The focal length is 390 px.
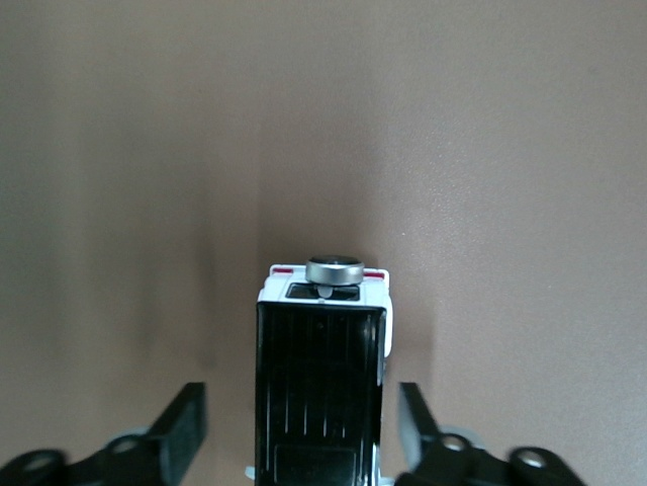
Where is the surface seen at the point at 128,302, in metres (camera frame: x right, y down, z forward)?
(-0.088, 0.024, 0.173)

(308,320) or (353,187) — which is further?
(353,187)

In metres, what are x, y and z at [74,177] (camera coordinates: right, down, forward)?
(-0.109, -0.030, 0.168)

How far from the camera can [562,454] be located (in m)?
0.17

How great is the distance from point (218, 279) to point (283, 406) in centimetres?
6.5

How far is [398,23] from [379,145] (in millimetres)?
46

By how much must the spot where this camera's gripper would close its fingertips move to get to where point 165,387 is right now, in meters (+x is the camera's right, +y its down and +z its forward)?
(-0.064, 0.002, 0.014)

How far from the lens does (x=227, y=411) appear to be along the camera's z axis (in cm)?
18.0

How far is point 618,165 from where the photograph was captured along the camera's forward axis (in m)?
0.15

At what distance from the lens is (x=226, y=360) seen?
6.96 inches

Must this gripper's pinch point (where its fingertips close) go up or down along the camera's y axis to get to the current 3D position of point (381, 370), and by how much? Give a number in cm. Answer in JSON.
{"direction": "up", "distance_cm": 2.2}

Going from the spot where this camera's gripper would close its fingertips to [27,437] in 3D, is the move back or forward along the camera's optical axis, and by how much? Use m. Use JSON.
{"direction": "forward", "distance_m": 0.023}

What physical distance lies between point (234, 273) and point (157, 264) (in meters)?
0.03

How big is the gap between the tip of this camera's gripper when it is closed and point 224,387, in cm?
3.9

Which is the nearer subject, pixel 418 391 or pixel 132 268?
pixel 418 391

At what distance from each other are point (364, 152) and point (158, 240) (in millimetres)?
95

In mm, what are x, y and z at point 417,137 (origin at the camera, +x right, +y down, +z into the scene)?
(36, -44, 155)

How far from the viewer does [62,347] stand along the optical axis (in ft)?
0.59

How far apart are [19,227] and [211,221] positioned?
0.09 m

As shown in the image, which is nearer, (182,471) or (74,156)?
(182,471)

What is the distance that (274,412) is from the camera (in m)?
0.13

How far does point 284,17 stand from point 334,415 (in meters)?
0.15

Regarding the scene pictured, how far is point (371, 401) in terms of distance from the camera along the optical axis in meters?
0.13

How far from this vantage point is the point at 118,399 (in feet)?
0.59

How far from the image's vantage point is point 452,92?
0.15 meters
